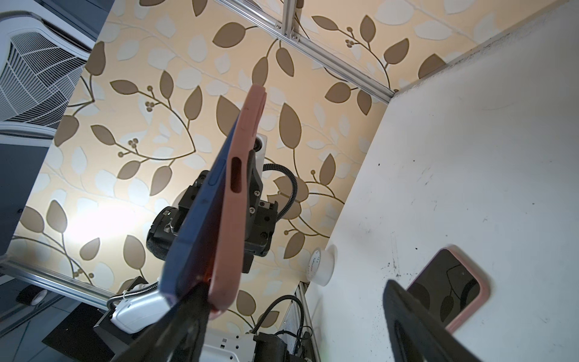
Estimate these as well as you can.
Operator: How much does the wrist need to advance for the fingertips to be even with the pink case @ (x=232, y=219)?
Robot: Approximately 0.9 cm.
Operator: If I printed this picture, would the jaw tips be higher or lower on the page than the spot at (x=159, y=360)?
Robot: Higher.
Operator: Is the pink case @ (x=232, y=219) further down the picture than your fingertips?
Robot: No.
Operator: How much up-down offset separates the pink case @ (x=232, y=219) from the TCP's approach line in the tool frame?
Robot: 3.3 cm up.
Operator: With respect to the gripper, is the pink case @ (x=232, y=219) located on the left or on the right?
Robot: Left.
